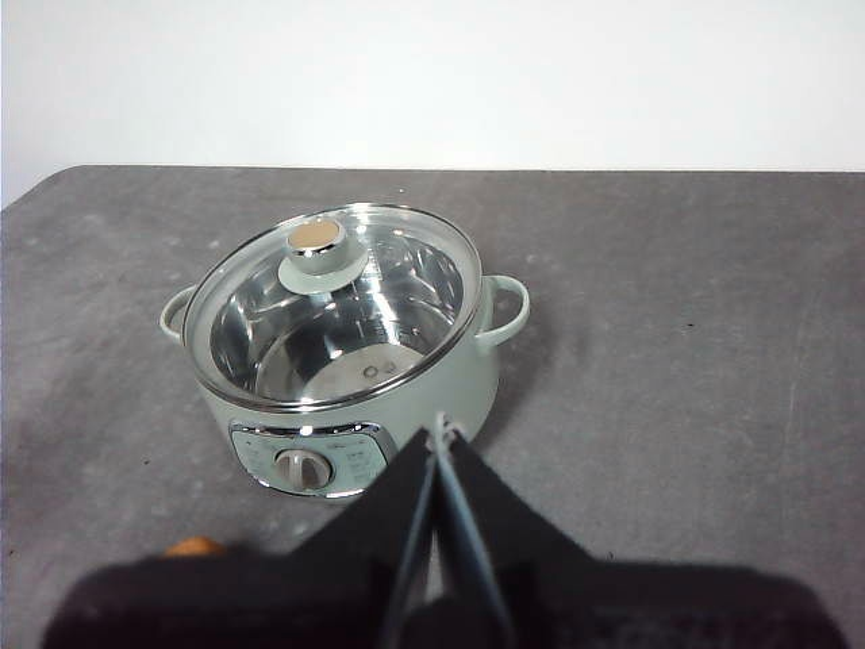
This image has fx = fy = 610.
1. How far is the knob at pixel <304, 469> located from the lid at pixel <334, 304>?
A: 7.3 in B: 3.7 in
A
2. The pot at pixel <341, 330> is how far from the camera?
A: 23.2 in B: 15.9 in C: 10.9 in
A
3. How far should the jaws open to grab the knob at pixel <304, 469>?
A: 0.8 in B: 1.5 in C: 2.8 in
B
